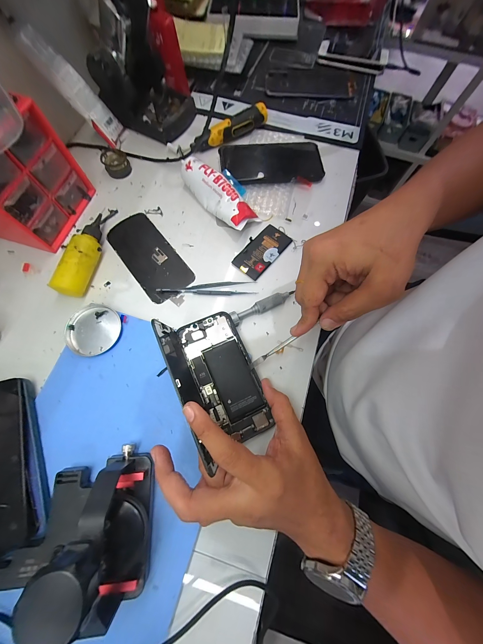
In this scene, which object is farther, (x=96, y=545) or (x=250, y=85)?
(x=250, y=85)

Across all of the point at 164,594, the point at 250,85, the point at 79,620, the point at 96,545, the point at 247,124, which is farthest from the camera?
the point at 250,85

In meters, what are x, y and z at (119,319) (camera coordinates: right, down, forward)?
(-0.156, -0.003, 0.286)

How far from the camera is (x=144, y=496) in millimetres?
215

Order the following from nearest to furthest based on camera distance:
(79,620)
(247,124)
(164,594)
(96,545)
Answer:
(79,620), (96,545), (164,594), (247,124)

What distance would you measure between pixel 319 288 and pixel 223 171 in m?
0.27

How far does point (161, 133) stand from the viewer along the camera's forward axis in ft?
1.23

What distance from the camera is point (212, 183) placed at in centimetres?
32.4

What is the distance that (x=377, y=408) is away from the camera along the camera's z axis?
0.27m

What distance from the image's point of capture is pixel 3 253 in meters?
0.32

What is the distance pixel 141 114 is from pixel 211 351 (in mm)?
435

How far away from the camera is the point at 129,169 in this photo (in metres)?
0.36

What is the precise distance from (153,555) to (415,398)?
0.31 meters

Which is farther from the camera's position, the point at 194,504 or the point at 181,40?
the point at 181,40

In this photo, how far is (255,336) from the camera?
294mm

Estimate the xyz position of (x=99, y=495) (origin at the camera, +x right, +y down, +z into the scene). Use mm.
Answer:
(-114, 139, 180)

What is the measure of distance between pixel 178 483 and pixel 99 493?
6.6cm

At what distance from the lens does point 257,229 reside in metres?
0.34

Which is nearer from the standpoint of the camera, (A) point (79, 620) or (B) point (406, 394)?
(A) point (79, 620)

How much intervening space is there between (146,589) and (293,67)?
829 mm

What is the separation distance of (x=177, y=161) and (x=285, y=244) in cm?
22.4

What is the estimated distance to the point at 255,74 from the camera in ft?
1.47

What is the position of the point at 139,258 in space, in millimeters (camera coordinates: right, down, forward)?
(-145, -91, 322)
